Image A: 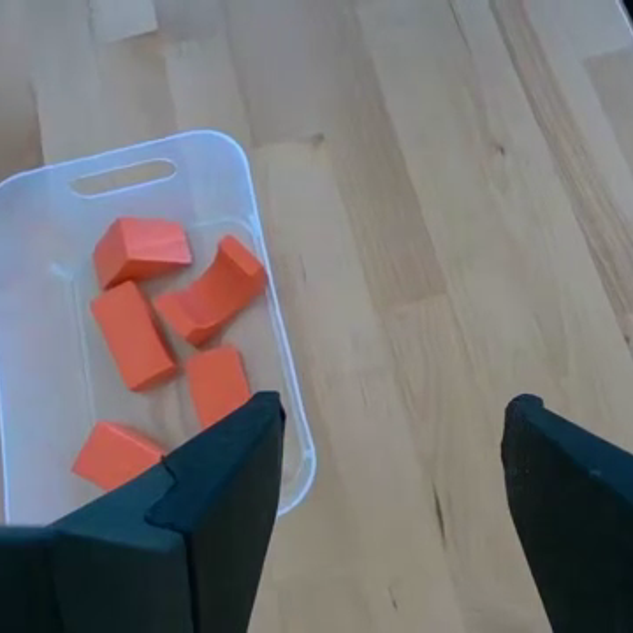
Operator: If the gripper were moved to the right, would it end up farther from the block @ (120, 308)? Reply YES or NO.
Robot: YES.
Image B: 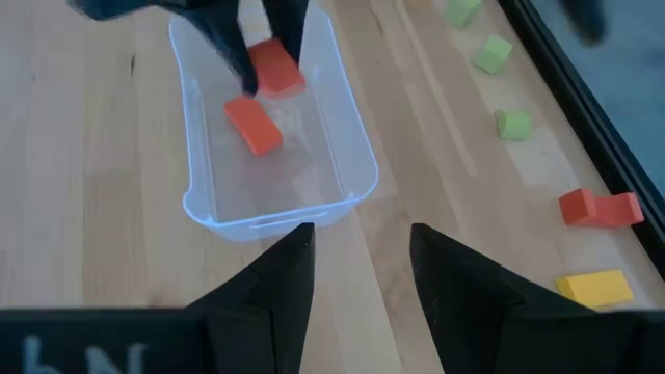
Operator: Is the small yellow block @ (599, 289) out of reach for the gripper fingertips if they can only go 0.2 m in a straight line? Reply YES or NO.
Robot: YES.
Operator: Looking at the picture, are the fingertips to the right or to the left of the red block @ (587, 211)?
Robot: left
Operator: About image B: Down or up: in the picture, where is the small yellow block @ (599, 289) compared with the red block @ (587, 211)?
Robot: down
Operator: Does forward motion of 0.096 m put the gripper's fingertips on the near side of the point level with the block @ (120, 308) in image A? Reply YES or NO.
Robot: YES.
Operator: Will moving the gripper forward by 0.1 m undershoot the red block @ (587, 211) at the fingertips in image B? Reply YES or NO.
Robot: YES.
